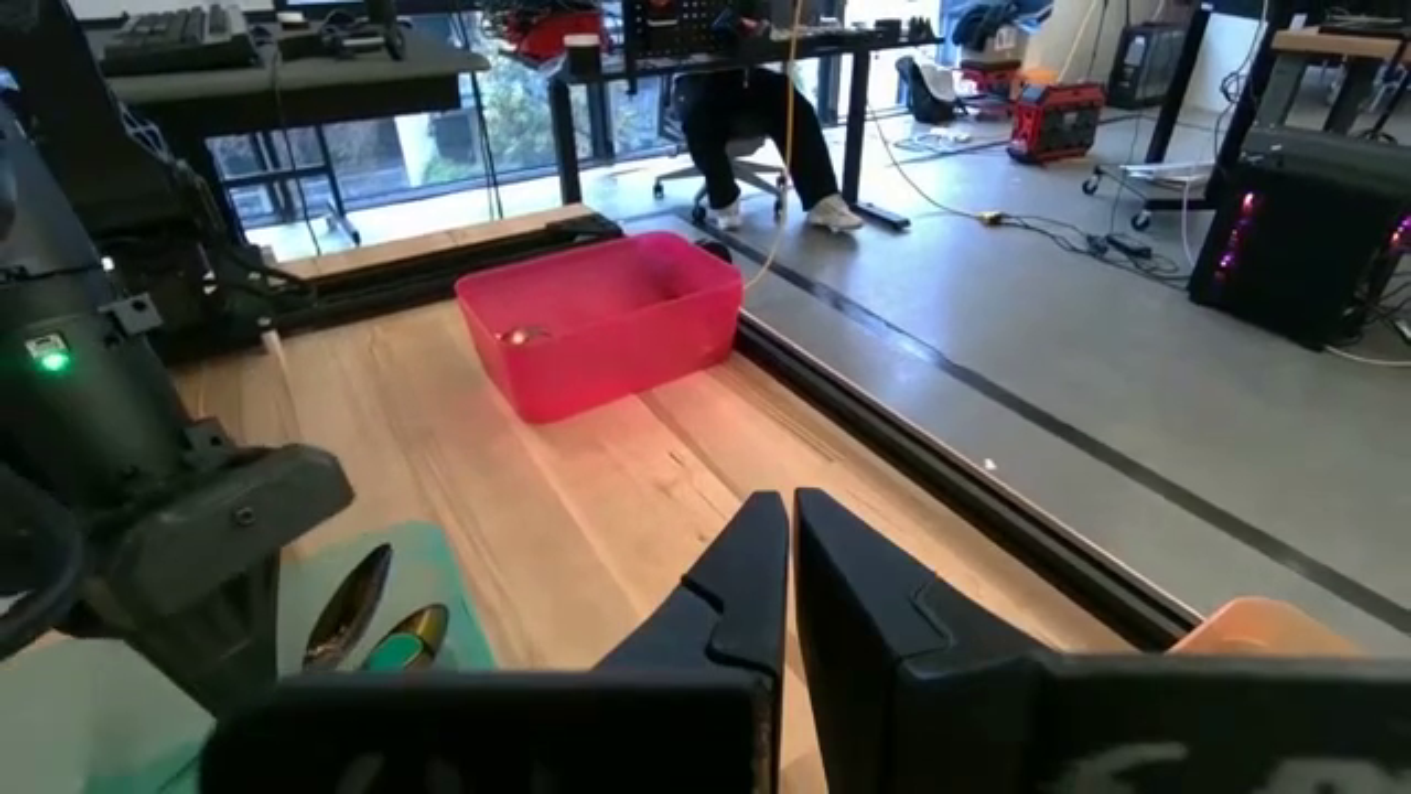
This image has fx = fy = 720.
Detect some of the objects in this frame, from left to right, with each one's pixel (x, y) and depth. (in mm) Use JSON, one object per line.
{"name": "translucent green tray", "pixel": [91, 715], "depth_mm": 268}
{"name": "black desk", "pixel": [190, 109], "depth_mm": 782}
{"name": "black keyboard", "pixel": [195, 38], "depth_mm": 857}
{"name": "pink plastic bin", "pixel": [561, 336], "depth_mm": 457}
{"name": "office chair", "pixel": [748, 137], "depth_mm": 3071}
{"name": "red toolbox", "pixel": [988, 78], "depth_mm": 4605}
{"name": "red toolbox", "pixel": [1054, 122], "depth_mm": 3803}
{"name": "black computer tower", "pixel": [1147, 54], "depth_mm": 4377}
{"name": "orange plastic object", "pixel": [1244, 625], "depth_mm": 266}
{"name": "black computer tower", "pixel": [1301, 256], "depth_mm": 2231}

